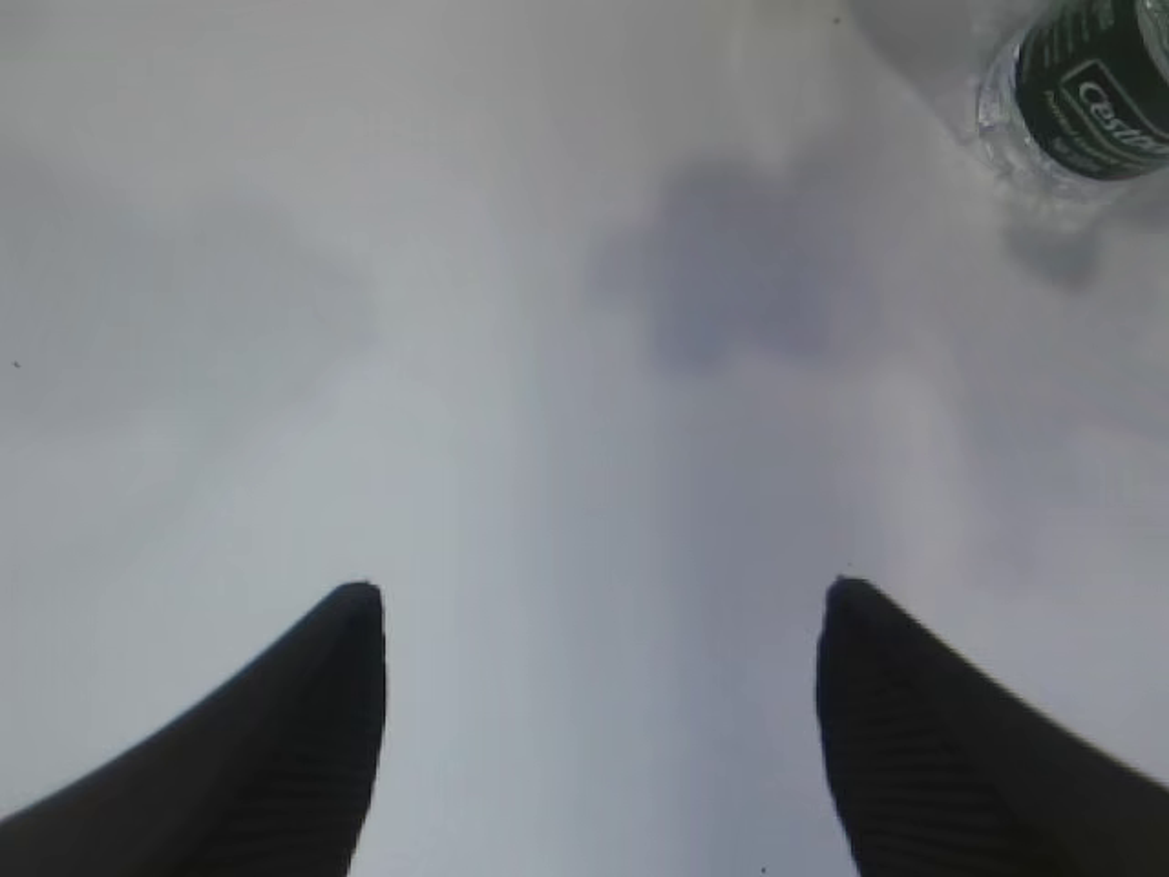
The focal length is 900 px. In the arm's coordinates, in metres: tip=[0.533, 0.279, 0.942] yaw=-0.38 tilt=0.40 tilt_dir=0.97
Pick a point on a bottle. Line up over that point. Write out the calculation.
Bottle: at (1073, 95)
Going straight down, the gripper lands at: (546, 518)
Offset right in the image ≈ 0.141 m
Offset up in the image ≈ 0.121 m
Image right, in the arm's axes = (cos(yaw), sin(yaw)) = (cos(-0.38), sin(-0.38)) = (0.929, -0.371)
Image up, in the arm's axes = (-sin(yaw), cos(yaw)) = (0.371, 0.929)
Move = offset right × image right + offset up × image up = 0.141 × (0.929, -0.371) + 0.121 × (0.371, 0.929) = (0.176, 0.060) m
Target = tip + move = (0.533, 0.279) + (0.176, 0.060) = (0.709, 0.339) m
Distance to move = √(0.176² + 0.060²) = 0.186 m
Lined up to begin with (within 0.02 m)? 0.186 ≥ 0.02, so no
